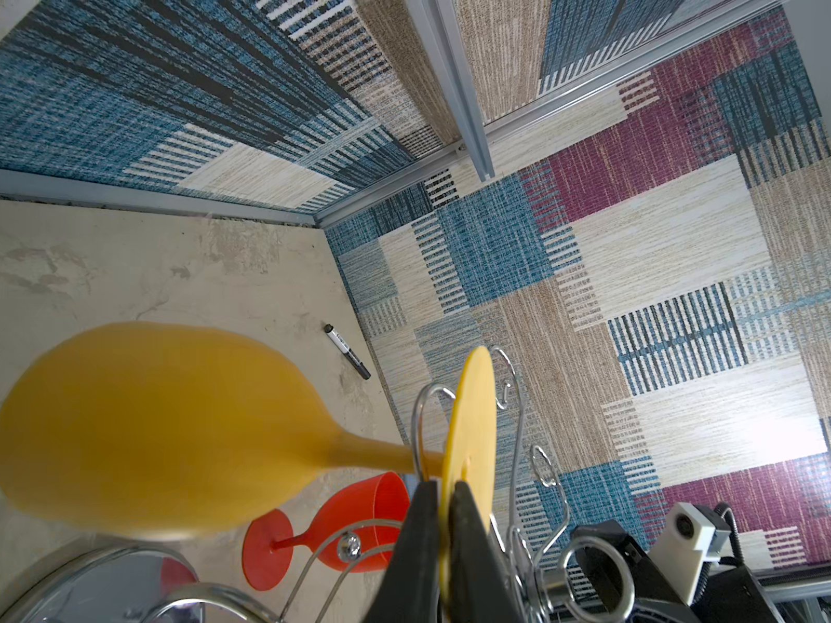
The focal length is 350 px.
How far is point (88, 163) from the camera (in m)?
0.348
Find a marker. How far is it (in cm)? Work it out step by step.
Location: (329, 327)
Opposite edges: (325, 325), (369, 378)
Size in pixels = sqrt((369 - 325)^2 + (378 - 325)^2) = 69 px
Physical size ≈ 13.9 cm
Distance from the camera = focal length * physical size / size in pixels = 350 * 13.9 / 69 = 70.5 cm
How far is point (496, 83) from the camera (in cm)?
53.9
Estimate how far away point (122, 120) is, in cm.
31.8
